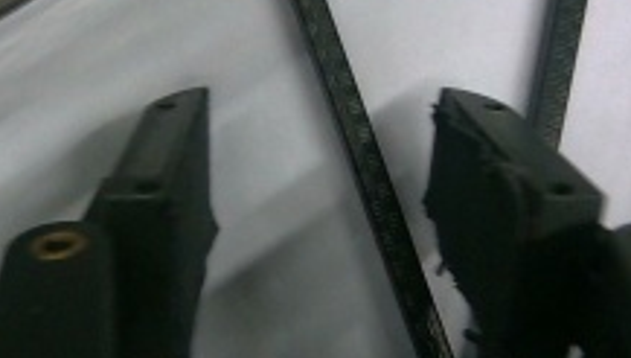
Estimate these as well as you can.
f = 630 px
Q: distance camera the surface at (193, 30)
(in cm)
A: 11.1
